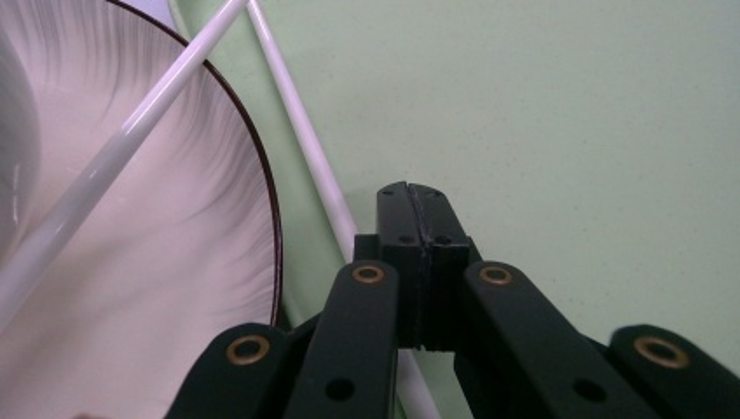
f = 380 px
Straight-line distance, the spot at (x=173, y=67) to the spot at (x=335, y=226), in cm? A rough figure will do.
~6 cm

Distance between the spot at (x=672, y=329) and the plate at (x=177, y=262) please
I need it in cm. A rough figure will do.
Around 15 cm, point to point.

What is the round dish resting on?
The round dish is resting on a pale green surface.

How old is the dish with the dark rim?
Can't tell from the photo.

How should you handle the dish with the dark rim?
Gently, since it may be breakable.

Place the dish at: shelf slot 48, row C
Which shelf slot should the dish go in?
The dish should go in shelf slot 48.

